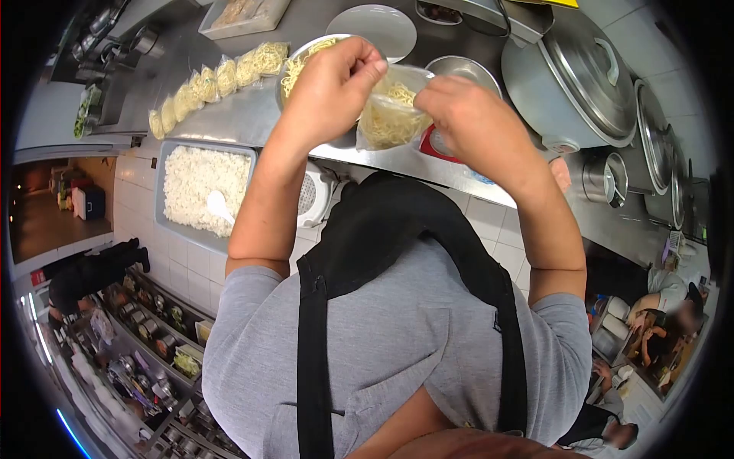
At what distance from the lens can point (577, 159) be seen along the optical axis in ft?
1.84

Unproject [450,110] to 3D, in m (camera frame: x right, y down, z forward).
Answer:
(0.076, -0.107, 0.189)

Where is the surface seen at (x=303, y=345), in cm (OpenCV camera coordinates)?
(-5.5, 10.3, 17.9)

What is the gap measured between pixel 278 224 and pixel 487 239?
1.55 metres

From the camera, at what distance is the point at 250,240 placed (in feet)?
0.96

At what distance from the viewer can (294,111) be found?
19.3cm

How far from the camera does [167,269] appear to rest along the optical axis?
174.5 cm

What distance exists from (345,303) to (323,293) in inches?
0.95

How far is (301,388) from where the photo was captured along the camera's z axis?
0.481 feet

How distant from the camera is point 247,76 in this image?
54.0 cm

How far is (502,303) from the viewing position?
8.54 inches

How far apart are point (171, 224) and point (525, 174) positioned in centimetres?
130.9

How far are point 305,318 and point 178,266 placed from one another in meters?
2.35

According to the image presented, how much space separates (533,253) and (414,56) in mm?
668

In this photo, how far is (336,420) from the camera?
12.7cm

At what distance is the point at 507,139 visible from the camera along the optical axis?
0.599ft

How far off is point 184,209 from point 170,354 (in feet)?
3.92

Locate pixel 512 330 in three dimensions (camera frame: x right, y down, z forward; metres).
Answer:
(0.148, 0.107, 0.189)

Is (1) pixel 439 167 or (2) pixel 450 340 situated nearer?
(2) pixel 450 340
